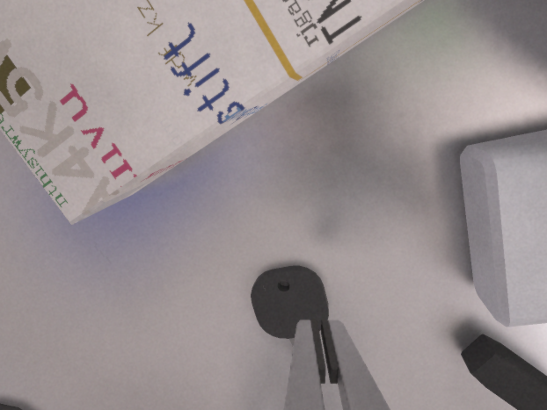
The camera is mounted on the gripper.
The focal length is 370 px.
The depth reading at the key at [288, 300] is 0.118 m.
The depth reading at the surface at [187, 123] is 0.078 m.
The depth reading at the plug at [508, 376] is 0.106 m.
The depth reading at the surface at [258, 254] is 0.119 m.
